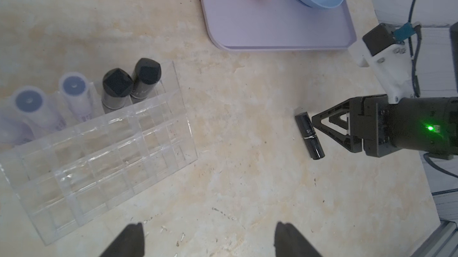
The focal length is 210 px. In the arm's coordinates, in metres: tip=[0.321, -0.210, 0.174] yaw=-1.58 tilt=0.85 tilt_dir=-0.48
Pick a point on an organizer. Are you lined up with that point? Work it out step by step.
Organizer: at (105, 170)
Going straight down, the gripper lands at: (138, 194)
Error right in the image ≈ -0.035 m
Error up in the image ≈ 0.024 m
Image right, in the arm's axes = (cos(yaw), sin(yaw)) = (cos(-1.58), sin(-1.58)) = (-0.009, -1.000)
Image up, in the arm's axes = (-sin(yaw), cos(yaw)) = (1.000, -0.009)
Move = error right · image right + error up · image up = -0.035 · (-0.009, -1.000) + 0.024 · (1.000, -0.009) = (0.024, 0.035) m
Target = tip + move = (0.321, -0.210) + (0.024, 0.035) = (0.345, -0.175) m
Distance to move = √(0.024² + 0.035²) = 0.042 m
Lined up (within 0.02 m)? 0.042 ≥ 0.02, so no
